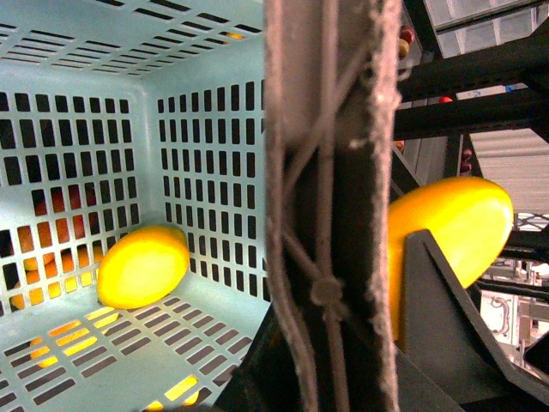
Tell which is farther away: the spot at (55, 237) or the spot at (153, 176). Looks like the spot at (153, 176).
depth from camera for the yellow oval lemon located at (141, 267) The camera is 11.7 in from the yellow oval lemon located at (141, 267).
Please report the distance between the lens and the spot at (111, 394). Estimated at 8.9 in.
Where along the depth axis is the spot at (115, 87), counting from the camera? 11.5 in or so.
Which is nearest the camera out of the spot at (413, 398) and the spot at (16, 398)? The spot at (413, 398) sits closer.
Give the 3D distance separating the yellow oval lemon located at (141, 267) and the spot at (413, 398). My estimate is 10.9 in.
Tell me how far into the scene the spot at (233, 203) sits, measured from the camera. About 11.1 in.
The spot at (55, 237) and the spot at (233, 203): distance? About 5.9 in.
